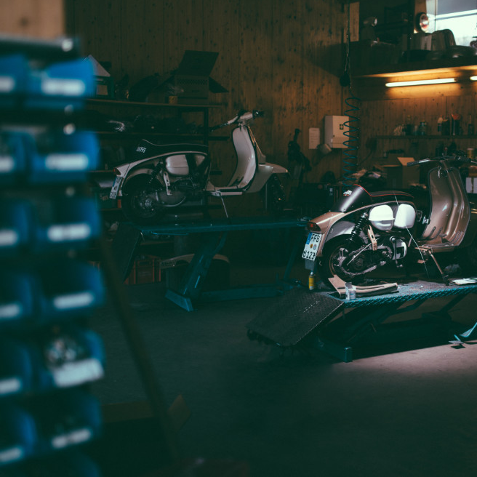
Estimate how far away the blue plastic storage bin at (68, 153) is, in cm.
159.4
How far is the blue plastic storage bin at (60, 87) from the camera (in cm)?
155.6
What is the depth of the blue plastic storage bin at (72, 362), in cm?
160.2
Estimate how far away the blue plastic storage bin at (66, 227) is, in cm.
160.4
